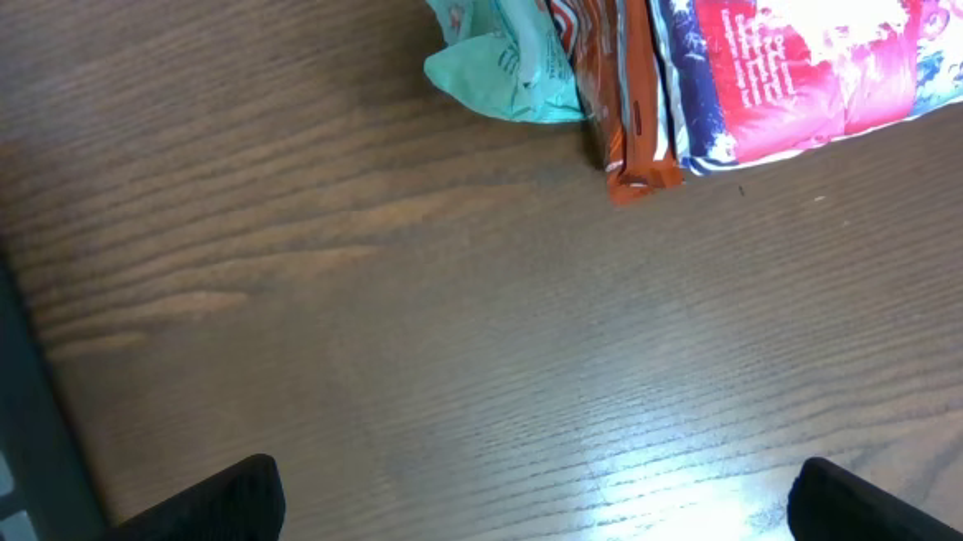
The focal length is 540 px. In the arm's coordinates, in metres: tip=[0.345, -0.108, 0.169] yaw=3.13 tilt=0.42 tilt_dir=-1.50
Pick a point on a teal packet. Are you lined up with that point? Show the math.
Teal packet: pixel (500, 68)
Spot straight below the gripper: (540, 351)
Gap right in the image ≈ -0.017 m
Gap up in the image ≈ 0.125 m
Image right, in the arm's axes = (cos(yaw), sin(yaw)) = (cos(3.13), sin(3.13)) = (-1.000, 0.012)
Image up, in the arm's axes = (-sin(yaw), cos(yaw)) = (-0.012, -1.000)
Move = gap right × image right + gap up × image up = -0.017 × (-1.000, 0.012) + 0.125 × (-0.012, -1.000) = (0.016, -0.125) m
Goal = tip + move = (0.345, -0.108) + (0.016, -0.125) = (0.361, -0.233) m
Distance to move = √(0.016² + (-0.125)²) = 0.126 m
Lined up (within 0.02 m)? 0.126 ≥ 0.02, so no
